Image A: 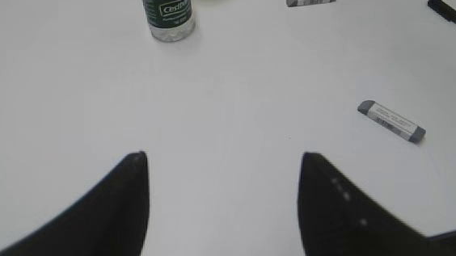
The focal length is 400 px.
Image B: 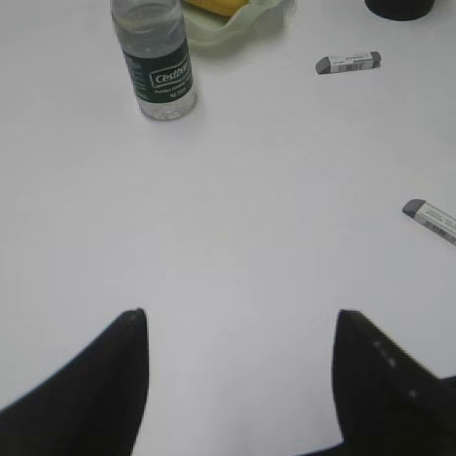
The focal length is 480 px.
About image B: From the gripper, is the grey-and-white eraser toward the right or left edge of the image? right
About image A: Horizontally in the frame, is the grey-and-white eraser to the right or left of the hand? right
